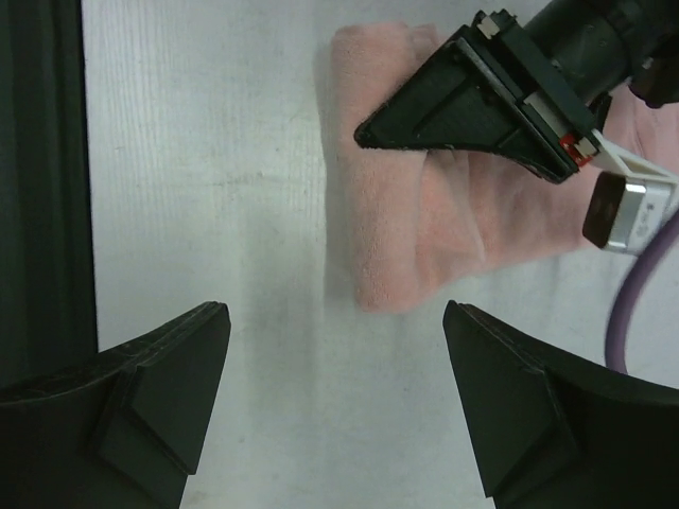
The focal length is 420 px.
Of the spot at [668, 207] and the spot at [101, 376], the one sitting further away is the spot at [668, 207].
Measured point to point, the spot at [290, 460] and the spot at [668, 207] are 0.298 metres apart.
Straight-line distance, the spot at [423, 155] to the spot at [101, 376]: 0.229 metres.
